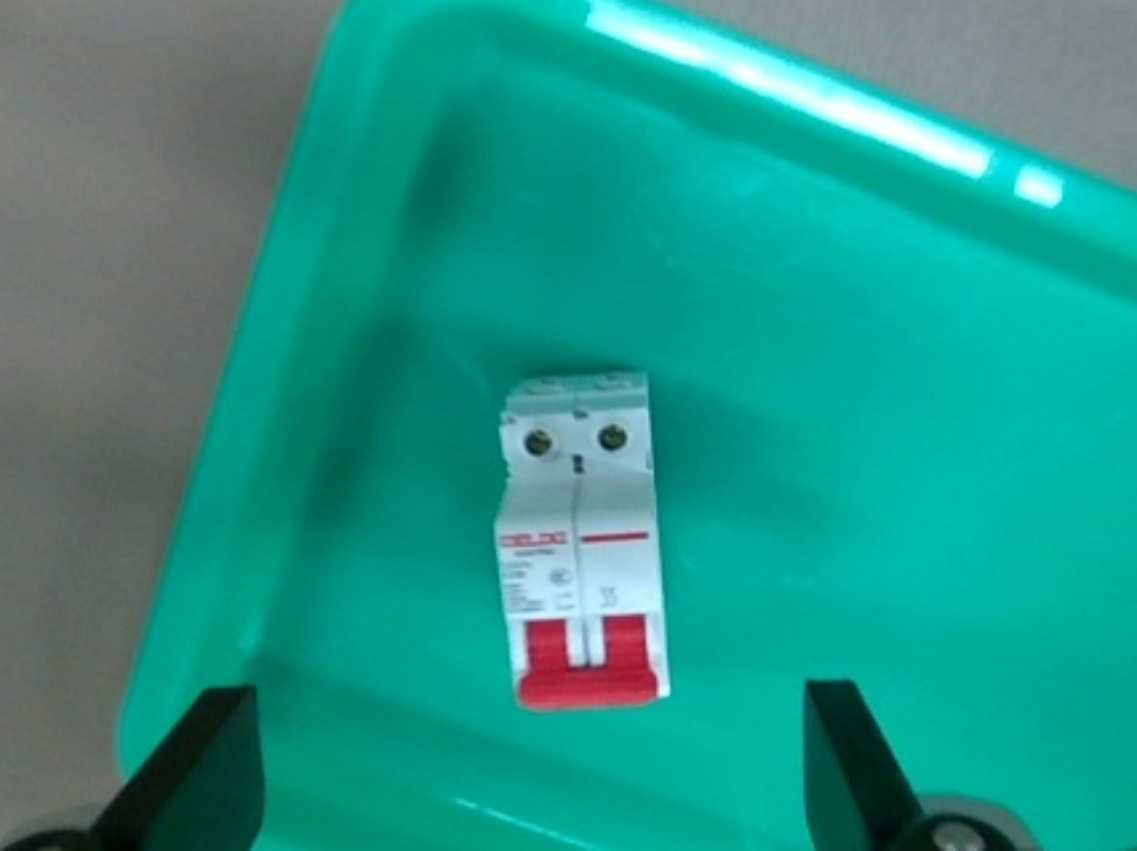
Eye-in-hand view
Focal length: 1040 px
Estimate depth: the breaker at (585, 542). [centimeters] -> Estimated at 23.0 centimeters.
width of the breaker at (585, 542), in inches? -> About 1.4 inches.
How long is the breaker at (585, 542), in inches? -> Around 3.3 inches long.
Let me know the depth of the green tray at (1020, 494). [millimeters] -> Around 291 millimeters.
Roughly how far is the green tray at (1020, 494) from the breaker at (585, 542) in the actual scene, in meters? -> About 0.136 meters, straight-line.
